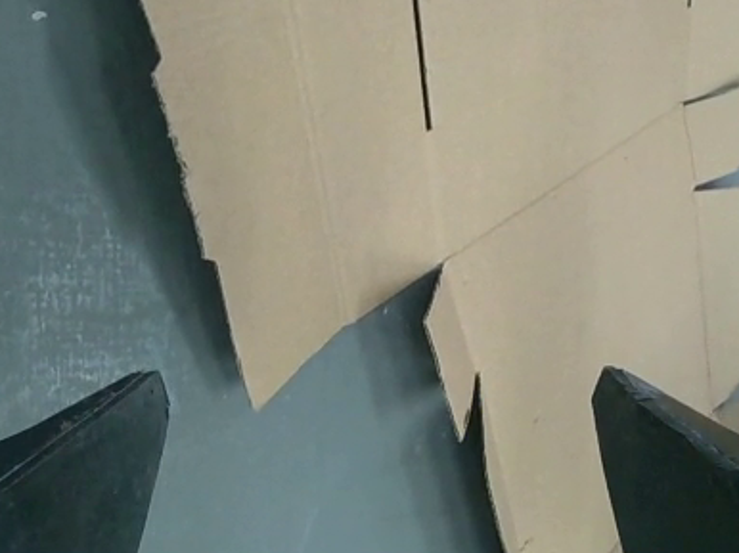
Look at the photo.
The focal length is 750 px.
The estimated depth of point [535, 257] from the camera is 15.0 inches.
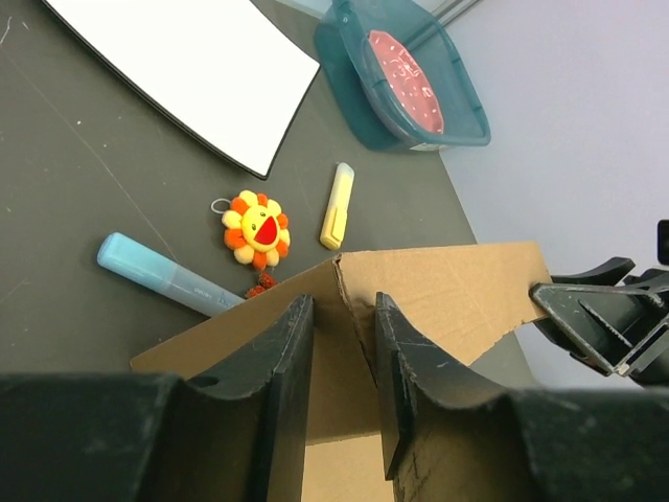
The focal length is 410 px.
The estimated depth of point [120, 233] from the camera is 10.1 inches.
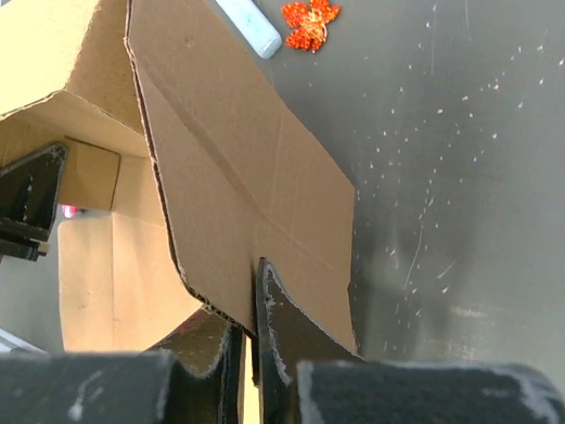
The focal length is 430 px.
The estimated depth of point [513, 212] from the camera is 9.7 inches.
